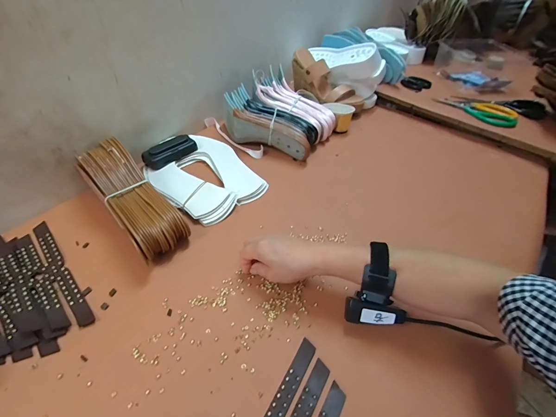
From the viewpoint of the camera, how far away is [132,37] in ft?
1.658

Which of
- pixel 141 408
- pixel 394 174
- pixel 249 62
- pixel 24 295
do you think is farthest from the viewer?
pixel 249 62

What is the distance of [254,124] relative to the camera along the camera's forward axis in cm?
61.2

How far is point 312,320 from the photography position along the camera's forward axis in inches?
15.63

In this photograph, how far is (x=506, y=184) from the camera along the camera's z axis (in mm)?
620

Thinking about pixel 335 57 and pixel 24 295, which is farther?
pixel 335 57

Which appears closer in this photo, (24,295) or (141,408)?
(141,408)

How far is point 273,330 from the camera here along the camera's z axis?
0.384m

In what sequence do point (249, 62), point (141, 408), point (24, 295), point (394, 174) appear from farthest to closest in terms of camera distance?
point (249, 62)
point (394, 174)
point (24, 295)
point (141, 408)

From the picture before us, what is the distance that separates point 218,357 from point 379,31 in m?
1.181

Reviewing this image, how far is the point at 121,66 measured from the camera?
1.684 feet

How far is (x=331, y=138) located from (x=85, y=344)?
605 mm

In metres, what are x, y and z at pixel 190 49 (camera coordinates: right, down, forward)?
(-0.177, -0.321, 0.597)

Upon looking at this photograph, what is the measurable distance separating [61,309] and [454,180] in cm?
74.2

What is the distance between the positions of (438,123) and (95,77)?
0.742 metres

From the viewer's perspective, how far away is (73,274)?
1.399 ft

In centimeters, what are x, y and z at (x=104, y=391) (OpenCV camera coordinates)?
(-19.4, 20.4, 32.9)

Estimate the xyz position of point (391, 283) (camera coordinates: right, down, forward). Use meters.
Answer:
(0.132, 0.087, 0.343)

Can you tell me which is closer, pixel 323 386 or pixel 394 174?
pixel 323 386

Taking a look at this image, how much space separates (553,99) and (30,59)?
3.246ft

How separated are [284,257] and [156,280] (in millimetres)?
196

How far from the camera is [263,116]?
627 millimetres

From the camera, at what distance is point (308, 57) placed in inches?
31.09
